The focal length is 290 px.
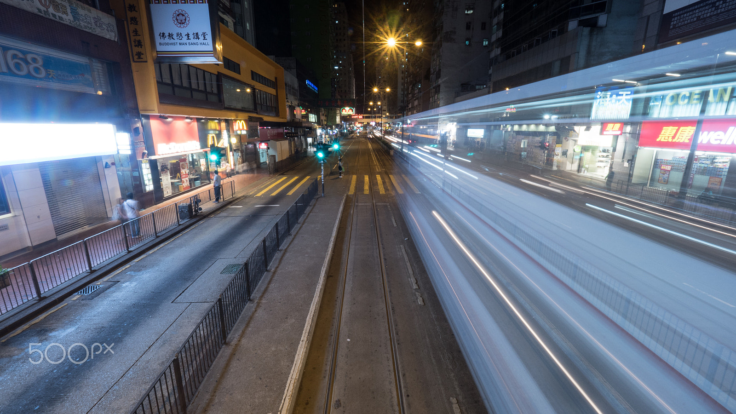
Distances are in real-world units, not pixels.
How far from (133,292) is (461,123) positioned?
651 inches

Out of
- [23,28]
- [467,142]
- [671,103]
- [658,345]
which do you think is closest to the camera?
[658,345]

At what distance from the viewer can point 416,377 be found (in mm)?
5109

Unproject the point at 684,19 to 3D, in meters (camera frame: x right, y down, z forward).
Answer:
(15.91, -9.44, 14.42)

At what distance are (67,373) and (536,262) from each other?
9.90 meters

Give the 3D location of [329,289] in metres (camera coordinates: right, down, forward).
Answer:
(-1.08, 2.30, 8.05)

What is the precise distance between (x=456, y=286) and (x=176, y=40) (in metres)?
17.2

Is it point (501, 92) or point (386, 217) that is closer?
point (501, 92)

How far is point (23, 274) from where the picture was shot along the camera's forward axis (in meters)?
8.29

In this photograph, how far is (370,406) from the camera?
4555 millimetres

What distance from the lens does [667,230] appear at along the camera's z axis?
32.5ft

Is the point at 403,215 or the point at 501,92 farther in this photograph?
the point at 403,215

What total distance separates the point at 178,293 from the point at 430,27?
79817mm

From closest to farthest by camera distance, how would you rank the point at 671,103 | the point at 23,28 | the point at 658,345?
the point at 658,345 < the point at 671,103 < the point at 23,28

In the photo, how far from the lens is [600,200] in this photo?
1390 cm

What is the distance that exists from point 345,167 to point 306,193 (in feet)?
51.7

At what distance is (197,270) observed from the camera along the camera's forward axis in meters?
8.85

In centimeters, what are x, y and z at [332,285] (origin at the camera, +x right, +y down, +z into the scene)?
(-101, 226, 821)

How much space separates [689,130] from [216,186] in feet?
68.1

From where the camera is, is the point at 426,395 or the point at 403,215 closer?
the point at 426,395

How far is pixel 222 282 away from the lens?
8031 mm

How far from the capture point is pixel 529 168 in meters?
23.8

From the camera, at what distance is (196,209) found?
14562 millimetres
